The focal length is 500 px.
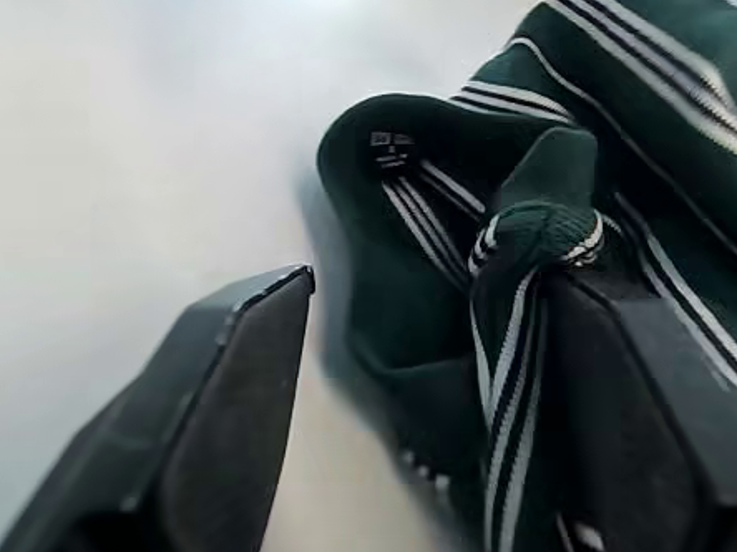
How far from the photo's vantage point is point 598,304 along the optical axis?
72 mm

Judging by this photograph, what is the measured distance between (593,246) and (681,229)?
0.03 meters

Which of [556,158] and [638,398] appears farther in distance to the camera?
[556,158]

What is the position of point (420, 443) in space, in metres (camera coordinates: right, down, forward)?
(0.012, 0.038, 0.114)

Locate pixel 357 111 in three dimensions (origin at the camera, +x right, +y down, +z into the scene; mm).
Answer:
(-3, -48, 146)

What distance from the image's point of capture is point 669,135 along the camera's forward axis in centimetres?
9.8

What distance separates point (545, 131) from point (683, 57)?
3.0cm

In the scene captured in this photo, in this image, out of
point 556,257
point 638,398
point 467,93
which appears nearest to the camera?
point 638,398

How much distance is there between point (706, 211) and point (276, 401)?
0.292 feet

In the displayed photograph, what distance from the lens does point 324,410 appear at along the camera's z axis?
0.385 feet

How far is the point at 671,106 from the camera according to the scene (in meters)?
0.10

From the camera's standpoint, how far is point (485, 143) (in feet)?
0.42

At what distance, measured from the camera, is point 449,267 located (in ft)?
0.43

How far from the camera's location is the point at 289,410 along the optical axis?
3.54 inches

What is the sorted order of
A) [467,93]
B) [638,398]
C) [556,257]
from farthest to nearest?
[467,93]
[556,257]
[638,398]

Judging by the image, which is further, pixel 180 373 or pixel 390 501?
pixel 390 501

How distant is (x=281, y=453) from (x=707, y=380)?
0.212ft

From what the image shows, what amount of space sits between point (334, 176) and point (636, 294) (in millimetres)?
101

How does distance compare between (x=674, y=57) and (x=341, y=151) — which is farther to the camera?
(x=341, y=151)

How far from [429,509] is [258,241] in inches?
3.31

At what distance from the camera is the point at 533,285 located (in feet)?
0.29

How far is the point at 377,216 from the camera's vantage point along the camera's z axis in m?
0.15

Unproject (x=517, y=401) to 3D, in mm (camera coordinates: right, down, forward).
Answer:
(27, 23, 88)
